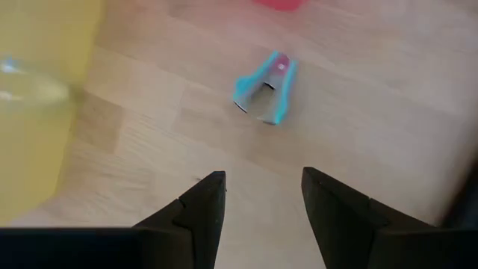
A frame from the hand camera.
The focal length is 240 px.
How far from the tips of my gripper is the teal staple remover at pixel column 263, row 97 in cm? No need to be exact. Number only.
9
